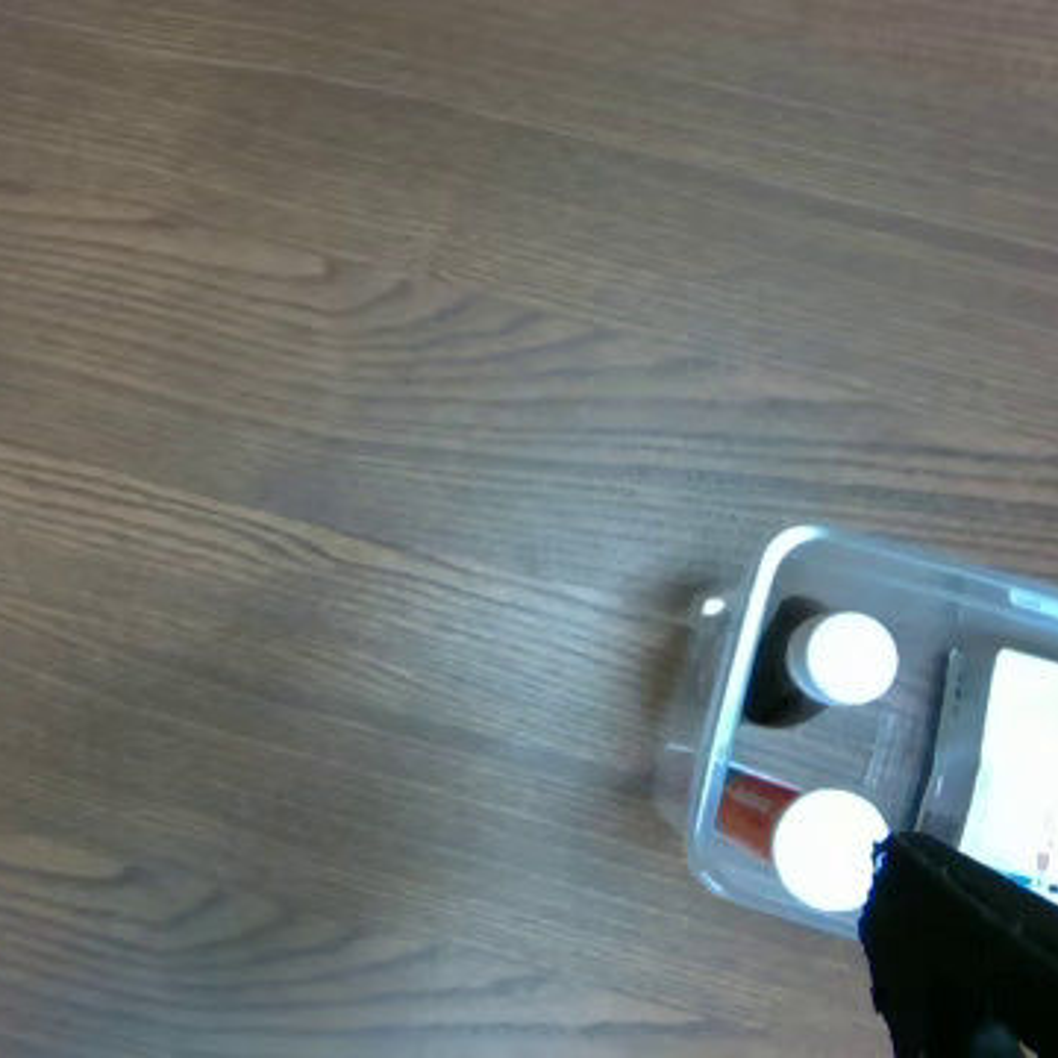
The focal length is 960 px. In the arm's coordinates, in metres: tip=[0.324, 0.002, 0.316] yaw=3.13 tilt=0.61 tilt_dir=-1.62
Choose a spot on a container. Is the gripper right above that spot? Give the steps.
Container: at (950, 606)
Spot straight below the gripper: (385, 721)
Error right in the image ≈ 0.252 m
Error up in the image ≈ 0.052 m
Image right, in the arm's axes = (cos(yaw), sin(yaw)) = (cos(3.13), sin(3.13)) = (-1.000, 0.012)
Image up, in the arm's axes = (-sin(yaw), cos(yaw)) = (-0.012, -1.000)
Move = error right × image right + error up × image up = 0.252 × (-1.000, 0.012) + 0.052 × (-0.012, -1.000) = (-0.253, -0.049) m
Goal = tip + move = (0.324, 0.002) + (-0.253, -0.049) = (0.071, -0.047) m
Distance to move = √((-0.253)² + (-0.049)²) = 0.258 m
Lined up (within 0.02 m)? 0.258 ≥ 0.02, so no
